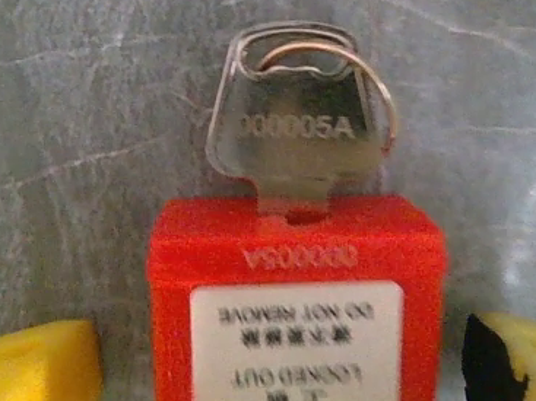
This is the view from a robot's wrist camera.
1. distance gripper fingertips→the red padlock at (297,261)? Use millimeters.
28 mm.
